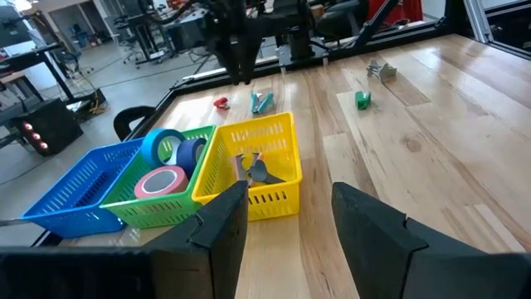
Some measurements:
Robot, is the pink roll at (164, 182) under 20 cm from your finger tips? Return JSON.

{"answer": false}

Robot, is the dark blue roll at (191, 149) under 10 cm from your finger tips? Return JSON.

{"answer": false}

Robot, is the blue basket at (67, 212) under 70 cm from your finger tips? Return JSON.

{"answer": true}

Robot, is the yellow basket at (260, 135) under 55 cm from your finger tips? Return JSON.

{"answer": true}

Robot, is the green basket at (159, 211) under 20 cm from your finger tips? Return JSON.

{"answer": false}

